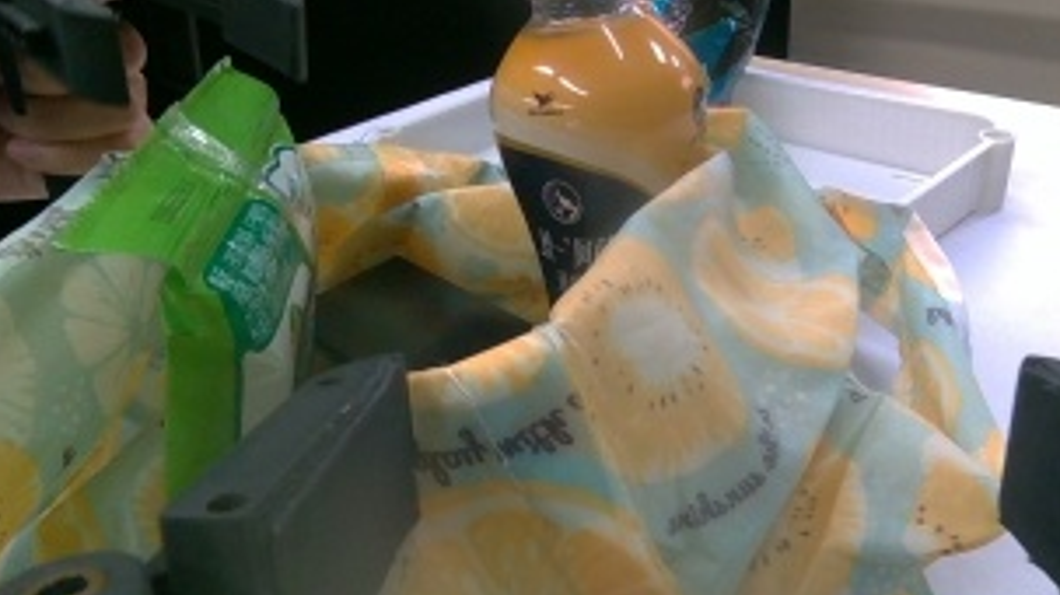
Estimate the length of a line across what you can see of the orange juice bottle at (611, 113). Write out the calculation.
True size ~ 5.6 cm
Opposite edges: (491, 113), (704, 113)
Size in pixels = 704 - 491 = 213 px
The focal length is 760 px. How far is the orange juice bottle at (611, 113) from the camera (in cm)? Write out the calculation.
Distance = focal length * true size / size in pixels = 760 * 5.6 / 213 = 20.0 cm
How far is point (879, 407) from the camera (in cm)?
15.8
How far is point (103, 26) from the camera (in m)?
0.177
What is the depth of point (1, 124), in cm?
27.0
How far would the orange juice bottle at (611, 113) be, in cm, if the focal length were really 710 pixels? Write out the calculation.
Distance = focal length * true size / size in pixels = 710 * 5.6 / 213 = 18.7 cm
